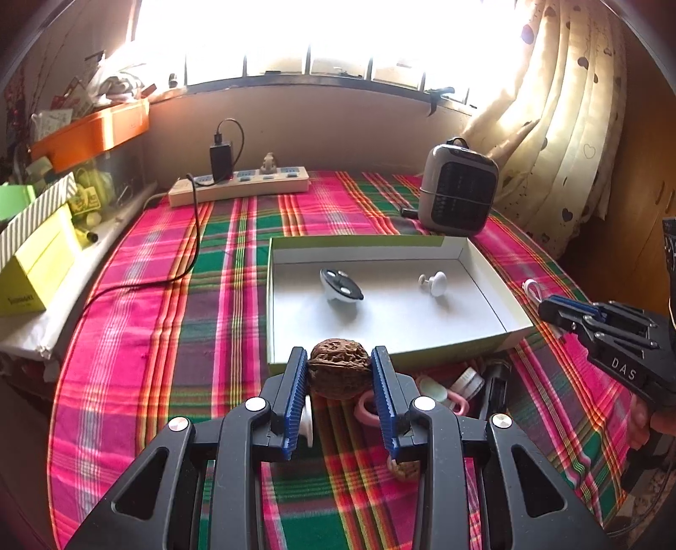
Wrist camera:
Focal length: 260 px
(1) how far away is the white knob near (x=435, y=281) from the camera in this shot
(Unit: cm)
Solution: 25.2
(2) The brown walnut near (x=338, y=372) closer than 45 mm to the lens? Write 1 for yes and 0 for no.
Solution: 0
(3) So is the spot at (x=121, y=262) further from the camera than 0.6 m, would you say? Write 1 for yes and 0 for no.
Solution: 0
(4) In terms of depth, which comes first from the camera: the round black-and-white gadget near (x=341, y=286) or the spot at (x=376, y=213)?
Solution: round black-and-white gadget near (x=341, y=286)
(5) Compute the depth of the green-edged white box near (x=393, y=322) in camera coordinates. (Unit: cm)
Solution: 23.5
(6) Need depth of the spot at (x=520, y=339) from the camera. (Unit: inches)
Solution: 8.4
